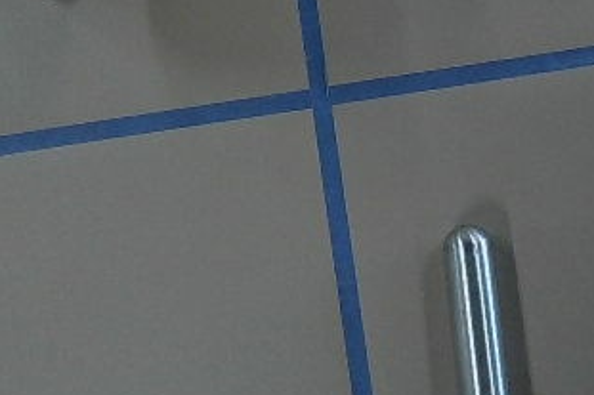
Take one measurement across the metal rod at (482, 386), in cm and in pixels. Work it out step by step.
Physical span ≈ 2.3 cm
Edge pixels: (460, 389), (508, 383)
Span in pixels = √((508 - 460)² + (389 - 383)²) = 48 px
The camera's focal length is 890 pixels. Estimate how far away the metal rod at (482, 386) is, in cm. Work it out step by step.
Depth = focal length × physical span / span in pixels = 890 × 2.3 / 48 = 42.6 cm
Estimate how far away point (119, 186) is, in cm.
44.1
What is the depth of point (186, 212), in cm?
44.0
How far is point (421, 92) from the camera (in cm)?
44.8
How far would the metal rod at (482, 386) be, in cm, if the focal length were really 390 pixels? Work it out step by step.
Depth = focal length × physical span / span in pixels = 390 × 2.3 / 48 = 18.7 cm
